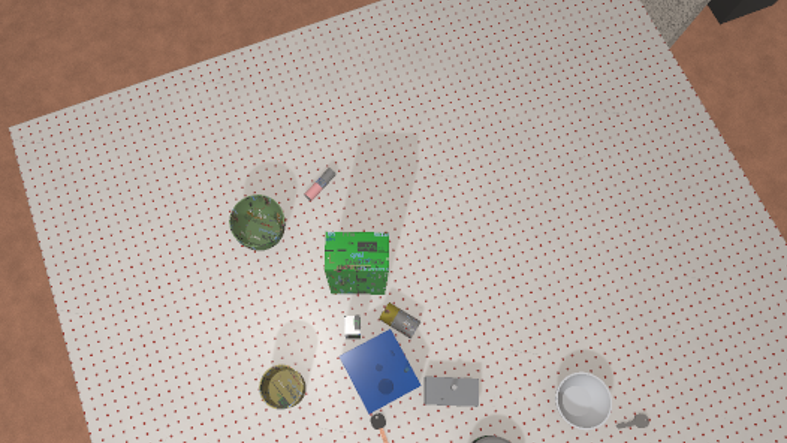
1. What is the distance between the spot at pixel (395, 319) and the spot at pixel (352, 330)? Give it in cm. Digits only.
7.7
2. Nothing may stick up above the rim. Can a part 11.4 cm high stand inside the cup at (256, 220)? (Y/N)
N.
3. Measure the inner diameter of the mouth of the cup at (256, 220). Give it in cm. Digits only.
8.6
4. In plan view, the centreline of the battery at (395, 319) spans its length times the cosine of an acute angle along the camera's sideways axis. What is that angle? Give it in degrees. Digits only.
31
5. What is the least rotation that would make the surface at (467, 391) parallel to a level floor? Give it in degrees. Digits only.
0
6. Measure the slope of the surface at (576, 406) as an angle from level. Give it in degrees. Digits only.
1
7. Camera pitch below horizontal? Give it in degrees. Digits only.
72
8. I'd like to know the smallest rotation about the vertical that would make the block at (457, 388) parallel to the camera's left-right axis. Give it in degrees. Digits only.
1
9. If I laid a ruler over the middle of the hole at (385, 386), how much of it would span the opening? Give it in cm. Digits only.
2.4
